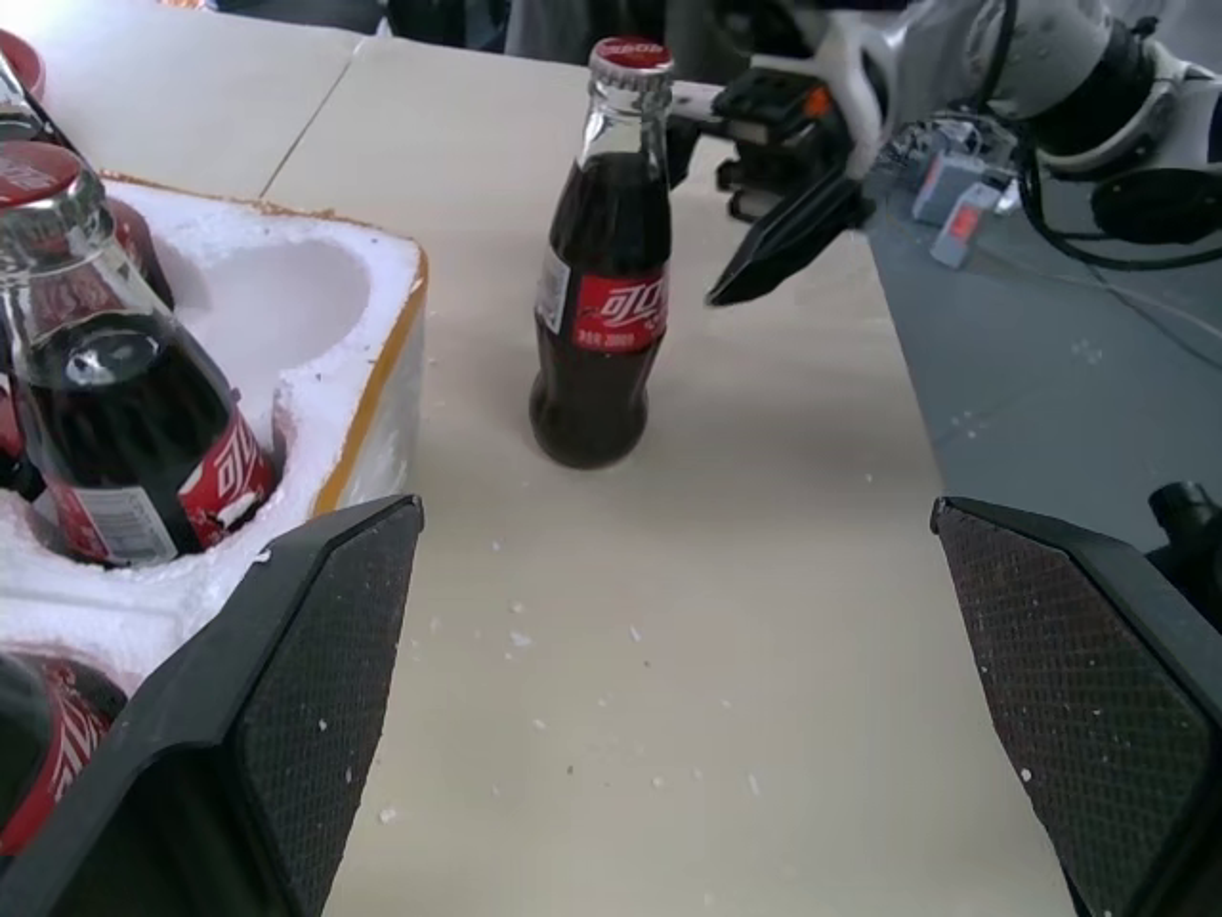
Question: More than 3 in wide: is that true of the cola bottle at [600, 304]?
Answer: No.

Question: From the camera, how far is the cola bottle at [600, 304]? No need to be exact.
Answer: Approx. 28 cm.

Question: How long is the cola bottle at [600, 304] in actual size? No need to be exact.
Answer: Approx. 17 cm.

